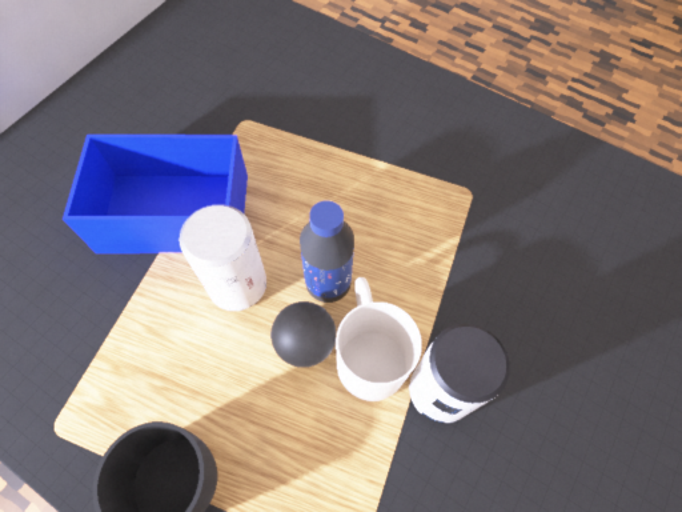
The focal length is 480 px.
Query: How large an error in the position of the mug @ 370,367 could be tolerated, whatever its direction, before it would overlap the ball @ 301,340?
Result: Approx. 0.5 cm
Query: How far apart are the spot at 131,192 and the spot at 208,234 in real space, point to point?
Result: Approx. 22.0 cm
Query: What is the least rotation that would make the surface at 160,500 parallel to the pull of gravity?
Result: Approx. 90°
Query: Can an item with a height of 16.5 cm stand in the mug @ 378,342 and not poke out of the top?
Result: No
